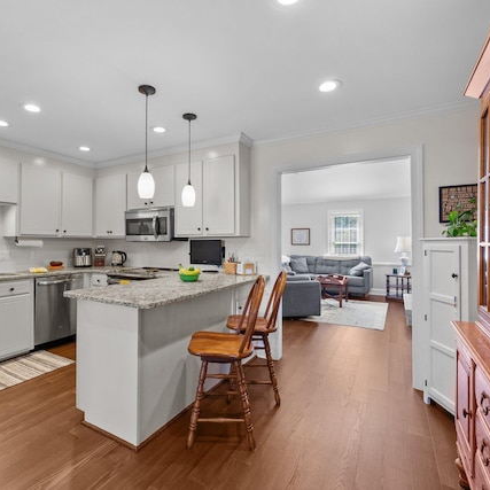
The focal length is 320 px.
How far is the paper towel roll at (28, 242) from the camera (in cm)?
412.1
